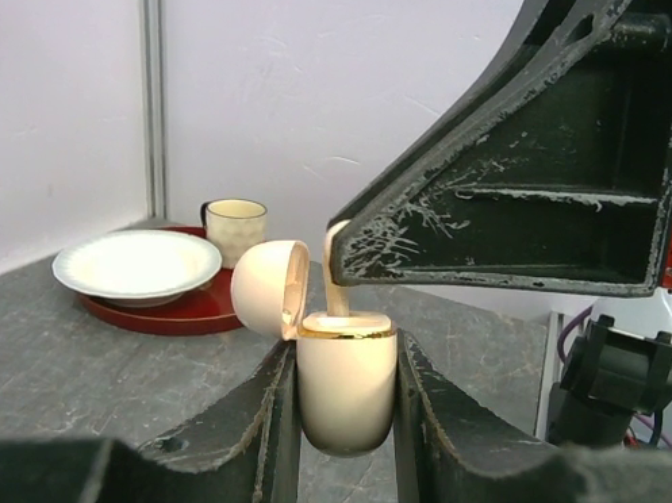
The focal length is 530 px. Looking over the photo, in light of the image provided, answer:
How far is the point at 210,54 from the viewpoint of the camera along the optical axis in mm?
886

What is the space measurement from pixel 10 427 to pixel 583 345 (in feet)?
1.684

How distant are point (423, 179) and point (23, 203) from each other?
2.622 feet

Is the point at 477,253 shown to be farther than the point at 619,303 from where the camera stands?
No

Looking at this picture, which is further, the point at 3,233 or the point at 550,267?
the point at 3,233

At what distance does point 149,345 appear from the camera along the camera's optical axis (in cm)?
61.1

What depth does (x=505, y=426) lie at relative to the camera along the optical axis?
3.33 inches

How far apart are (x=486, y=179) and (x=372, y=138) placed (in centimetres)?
70.1

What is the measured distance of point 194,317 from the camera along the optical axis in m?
0.664

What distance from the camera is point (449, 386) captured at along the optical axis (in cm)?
10.4

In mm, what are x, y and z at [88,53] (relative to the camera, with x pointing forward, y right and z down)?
(819, -370, -296)

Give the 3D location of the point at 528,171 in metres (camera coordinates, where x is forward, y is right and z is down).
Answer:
(0.133, 0.049, -0.020)

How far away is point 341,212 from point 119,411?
0.444 metres

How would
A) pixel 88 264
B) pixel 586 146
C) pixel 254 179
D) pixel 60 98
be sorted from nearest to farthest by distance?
pixel 586 146 < pixel 88 264 < pixel 60 98 < pixel 254 179

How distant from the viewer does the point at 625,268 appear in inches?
5.25

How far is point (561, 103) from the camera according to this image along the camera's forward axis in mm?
130

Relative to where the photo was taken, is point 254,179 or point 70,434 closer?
point 70,434

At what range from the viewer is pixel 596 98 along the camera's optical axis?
0.426ft

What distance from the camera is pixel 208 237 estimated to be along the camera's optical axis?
31.49 inches

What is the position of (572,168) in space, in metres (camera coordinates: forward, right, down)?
(0.134, 0.061, -0.021)

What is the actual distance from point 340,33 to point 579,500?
829mm

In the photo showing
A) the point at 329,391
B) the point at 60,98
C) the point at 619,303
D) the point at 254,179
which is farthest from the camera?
the point at 254,179

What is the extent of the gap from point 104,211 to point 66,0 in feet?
1.056
